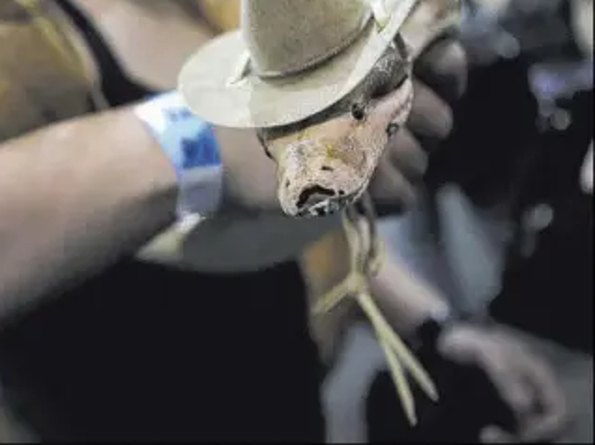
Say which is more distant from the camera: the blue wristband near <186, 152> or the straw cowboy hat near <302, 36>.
blue wristband
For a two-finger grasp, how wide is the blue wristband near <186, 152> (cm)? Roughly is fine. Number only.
2
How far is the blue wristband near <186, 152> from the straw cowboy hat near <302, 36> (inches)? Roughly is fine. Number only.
5
